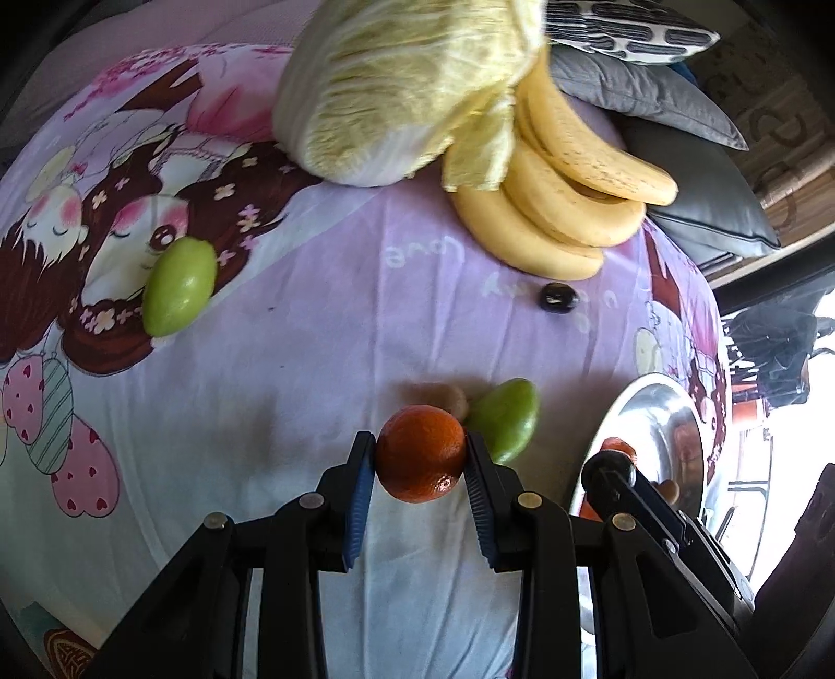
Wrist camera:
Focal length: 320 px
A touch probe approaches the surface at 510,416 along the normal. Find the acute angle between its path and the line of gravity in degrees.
18
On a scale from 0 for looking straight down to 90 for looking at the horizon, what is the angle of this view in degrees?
24
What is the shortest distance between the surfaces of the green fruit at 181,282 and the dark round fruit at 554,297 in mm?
198
